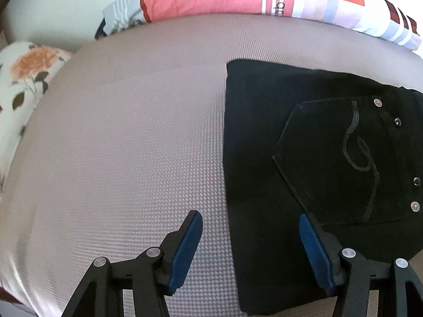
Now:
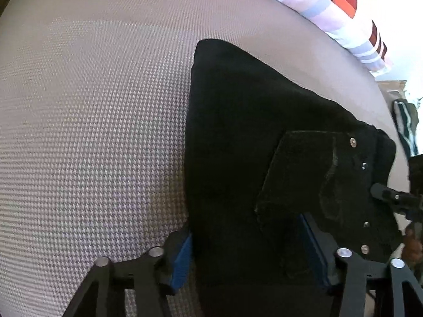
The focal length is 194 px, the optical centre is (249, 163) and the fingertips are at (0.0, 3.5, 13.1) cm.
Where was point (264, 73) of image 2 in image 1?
[275, 68]
